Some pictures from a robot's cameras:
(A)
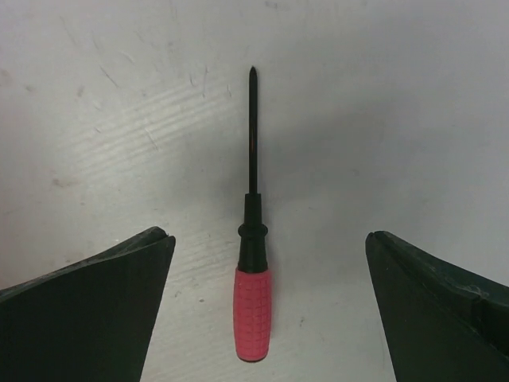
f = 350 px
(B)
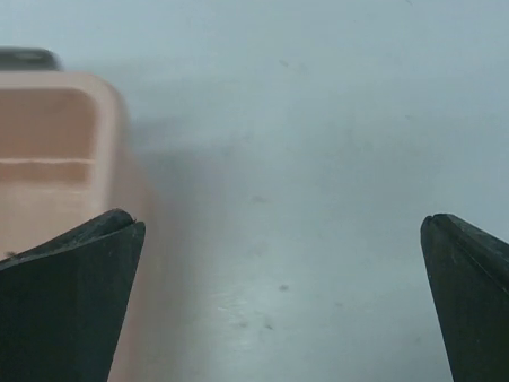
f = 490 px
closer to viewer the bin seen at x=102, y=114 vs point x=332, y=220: the bin seen at x=102, y=114
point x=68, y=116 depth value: 31 centimetres
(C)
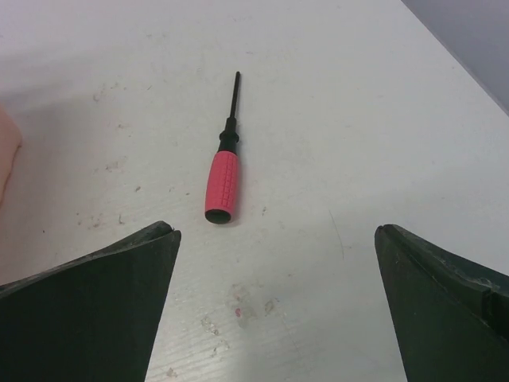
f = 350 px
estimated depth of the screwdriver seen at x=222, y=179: 25 centimetres
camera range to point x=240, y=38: 36 centimetres
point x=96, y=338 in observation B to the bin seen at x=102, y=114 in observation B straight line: 18 centimetres
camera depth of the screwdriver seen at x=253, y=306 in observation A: 19 centimetres
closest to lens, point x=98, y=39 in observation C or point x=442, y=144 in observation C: point x=442, y=144 in observation C
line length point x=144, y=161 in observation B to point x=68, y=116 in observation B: 11 centimetres
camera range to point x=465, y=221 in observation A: 20 centimetres
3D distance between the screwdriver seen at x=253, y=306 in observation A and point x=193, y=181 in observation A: 8 centimetres
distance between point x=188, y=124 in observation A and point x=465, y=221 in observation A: 17 centimetres
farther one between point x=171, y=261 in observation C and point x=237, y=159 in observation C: point x=237, y=159 in observation C
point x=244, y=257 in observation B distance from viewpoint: 39 centimetres
